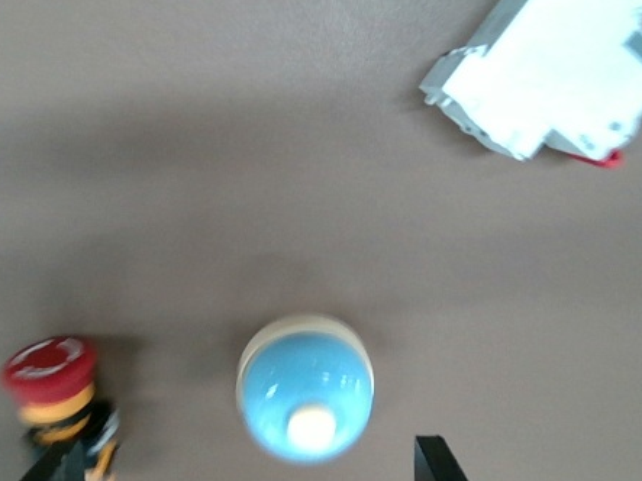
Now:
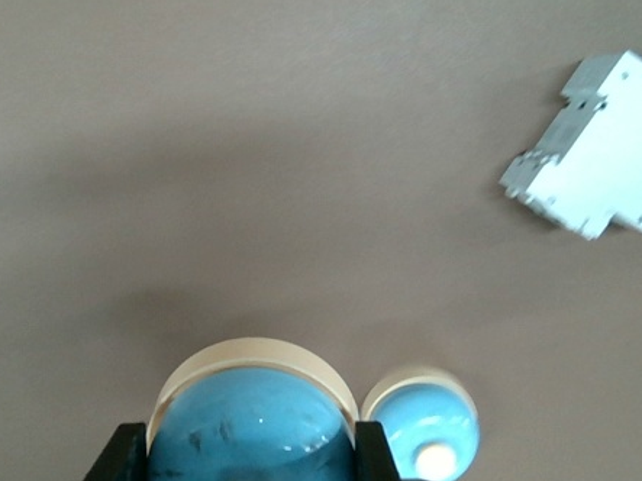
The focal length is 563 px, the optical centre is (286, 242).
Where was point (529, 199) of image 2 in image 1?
[446, 101]
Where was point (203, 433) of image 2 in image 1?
moved
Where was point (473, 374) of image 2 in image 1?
[376, 327]
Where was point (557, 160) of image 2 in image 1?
[483, 51]
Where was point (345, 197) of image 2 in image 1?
[226, 94]
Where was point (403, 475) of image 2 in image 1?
[274, 441]
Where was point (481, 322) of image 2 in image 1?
[389, 264]
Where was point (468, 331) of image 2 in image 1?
[373, 273]
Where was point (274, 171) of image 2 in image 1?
[136, 53]
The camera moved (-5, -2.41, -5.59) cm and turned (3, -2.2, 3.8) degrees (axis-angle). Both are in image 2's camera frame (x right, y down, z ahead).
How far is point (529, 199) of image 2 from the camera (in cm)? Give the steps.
In image 1: (446, 101)
Lens distortion: small
Without the rotation = (446, 101) rotated by (-3, 2.2, -3.8) degrees = (459, 120)
Parallax in y = 120 − 199 = -79 px
Pixels from centre = 120 − 242 = -122 px
Depth = (focal length × move down − pixels from centre × move ahead) ÷ parallax = (563 × (-2.41) − (-122) × (-5.59)) ÷ (-79) = (-1356.83 − 681.98) ÷ (-79) = -2038.81 ÷ (-79) = 25.8 cm
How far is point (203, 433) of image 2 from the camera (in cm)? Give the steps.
In image 1: it moved, so can't triangulate
Depth by eye ≈ 13.5 cm
